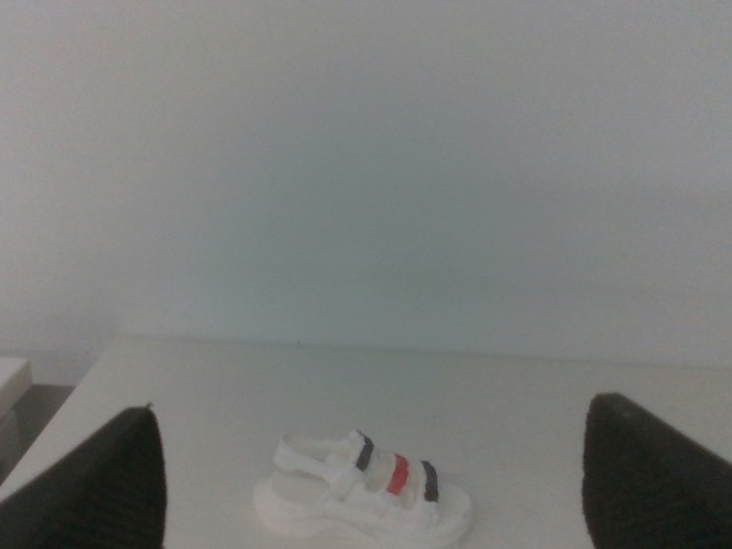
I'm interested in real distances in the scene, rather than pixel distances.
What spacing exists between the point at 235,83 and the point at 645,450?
55.6 cm

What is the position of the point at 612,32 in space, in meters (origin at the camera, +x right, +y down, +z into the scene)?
(0.204, -0.200, 0.577)

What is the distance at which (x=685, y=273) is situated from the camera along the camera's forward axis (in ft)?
2.15

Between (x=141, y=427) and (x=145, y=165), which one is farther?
(x=145, y=165)

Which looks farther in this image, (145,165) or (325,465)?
(145,165)

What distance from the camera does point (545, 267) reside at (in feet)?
2.14

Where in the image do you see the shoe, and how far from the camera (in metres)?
[365,488], 0.406 metres

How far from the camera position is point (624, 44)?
22.80 inches

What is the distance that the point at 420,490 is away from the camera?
16.04 inches

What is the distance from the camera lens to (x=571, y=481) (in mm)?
489

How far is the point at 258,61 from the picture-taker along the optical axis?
0.59 metres

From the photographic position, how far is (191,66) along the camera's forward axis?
59.2 centimetres

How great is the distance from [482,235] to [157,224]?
302 millimetres

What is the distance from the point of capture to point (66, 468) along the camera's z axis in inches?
3.65

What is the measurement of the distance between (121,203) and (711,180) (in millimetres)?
532

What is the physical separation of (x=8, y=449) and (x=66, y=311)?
151 mm

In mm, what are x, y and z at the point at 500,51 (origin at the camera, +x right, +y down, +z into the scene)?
(114, -188, 585)

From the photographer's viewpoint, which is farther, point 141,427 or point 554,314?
point 554,314
